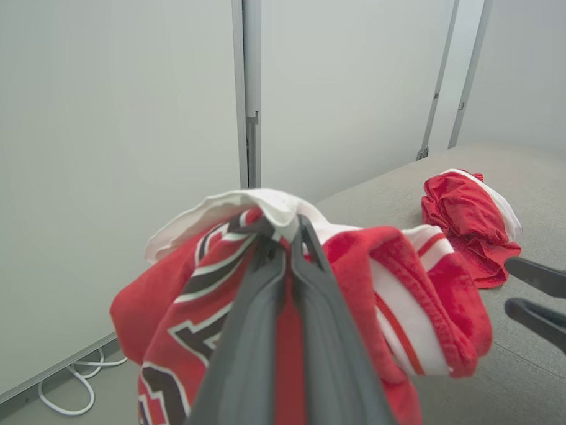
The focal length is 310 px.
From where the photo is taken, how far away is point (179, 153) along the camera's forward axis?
64.0 centimetres

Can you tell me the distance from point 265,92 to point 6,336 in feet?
2.301

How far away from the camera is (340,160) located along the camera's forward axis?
106.4cm

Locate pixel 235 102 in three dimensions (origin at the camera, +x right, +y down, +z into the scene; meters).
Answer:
(-0.107, -0.250, 0.688)

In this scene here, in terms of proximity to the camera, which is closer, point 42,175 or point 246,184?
point 42,175

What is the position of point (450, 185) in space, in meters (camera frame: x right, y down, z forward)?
(0.271, -0.043, 0.473)

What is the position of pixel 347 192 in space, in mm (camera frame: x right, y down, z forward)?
(147, -44, 682)

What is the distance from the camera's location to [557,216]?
54.7cm

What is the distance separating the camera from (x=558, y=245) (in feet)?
1.531

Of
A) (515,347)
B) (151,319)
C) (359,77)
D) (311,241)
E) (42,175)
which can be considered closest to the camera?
(311,241)

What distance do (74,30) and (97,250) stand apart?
1.237ft

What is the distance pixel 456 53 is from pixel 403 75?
0.325m

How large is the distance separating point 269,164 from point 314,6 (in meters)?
0.414

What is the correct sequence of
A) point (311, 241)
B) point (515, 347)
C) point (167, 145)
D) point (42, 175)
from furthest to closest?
1. point (167, 145)
2. point (42, 175)
3. point (515, 347)
4. point (311, 241)

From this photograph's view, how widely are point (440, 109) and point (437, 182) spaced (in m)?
1.081

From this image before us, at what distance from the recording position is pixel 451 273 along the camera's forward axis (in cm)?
13.2

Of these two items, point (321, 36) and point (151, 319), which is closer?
point (151, 319)

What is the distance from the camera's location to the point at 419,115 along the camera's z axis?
1356 mm

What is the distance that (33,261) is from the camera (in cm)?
51.9

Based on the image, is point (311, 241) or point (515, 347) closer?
point (311, 241)

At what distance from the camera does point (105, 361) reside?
0.696 m

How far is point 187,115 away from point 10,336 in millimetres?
510

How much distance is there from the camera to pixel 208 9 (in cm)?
57.2
